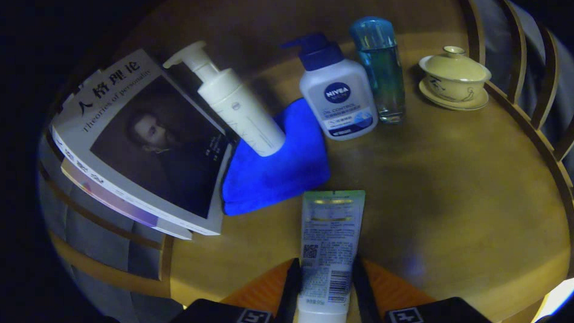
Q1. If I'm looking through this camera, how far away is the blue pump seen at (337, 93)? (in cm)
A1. Approximately 15.8 centimetres

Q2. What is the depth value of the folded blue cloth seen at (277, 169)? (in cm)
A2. Approximately 21.0 centimetres

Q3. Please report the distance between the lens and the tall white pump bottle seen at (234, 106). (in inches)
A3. Approximately 7.3 inches

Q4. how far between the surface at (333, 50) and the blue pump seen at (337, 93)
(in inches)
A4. Approximately 1.8 inches

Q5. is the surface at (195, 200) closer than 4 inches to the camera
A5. No

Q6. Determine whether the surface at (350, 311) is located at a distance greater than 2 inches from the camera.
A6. Yes

